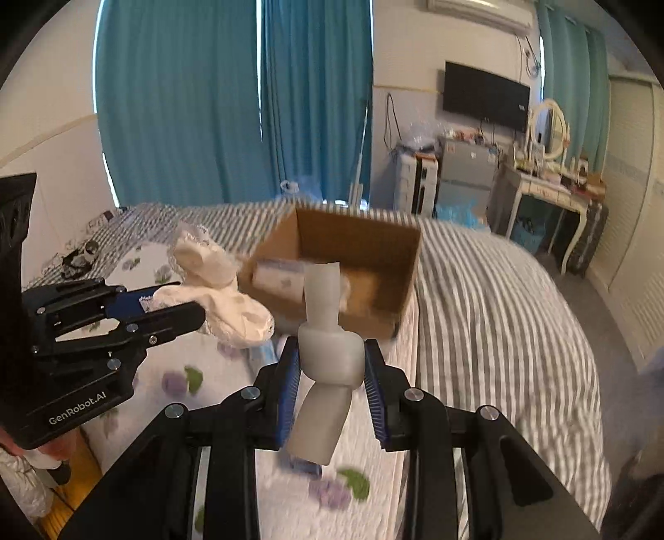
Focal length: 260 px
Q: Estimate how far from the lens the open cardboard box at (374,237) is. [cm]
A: around 41 centimetres
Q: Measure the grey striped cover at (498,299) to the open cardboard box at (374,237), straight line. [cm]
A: around 24 centimetres
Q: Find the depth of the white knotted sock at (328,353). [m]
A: around 0.10 metres
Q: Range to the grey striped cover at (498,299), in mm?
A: around 370 millimetres
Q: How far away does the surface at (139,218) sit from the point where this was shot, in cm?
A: around 73 centimetres
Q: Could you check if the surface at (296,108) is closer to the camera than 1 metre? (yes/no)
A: no
